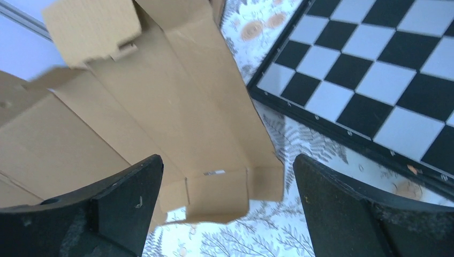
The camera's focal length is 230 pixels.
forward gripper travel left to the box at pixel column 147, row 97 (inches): 3
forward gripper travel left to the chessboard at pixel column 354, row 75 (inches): 4
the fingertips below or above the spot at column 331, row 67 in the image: below
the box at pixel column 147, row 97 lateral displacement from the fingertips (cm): left by 8
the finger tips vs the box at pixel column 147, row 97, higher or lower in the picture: lower
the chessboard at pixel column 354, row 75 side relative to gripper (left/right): right
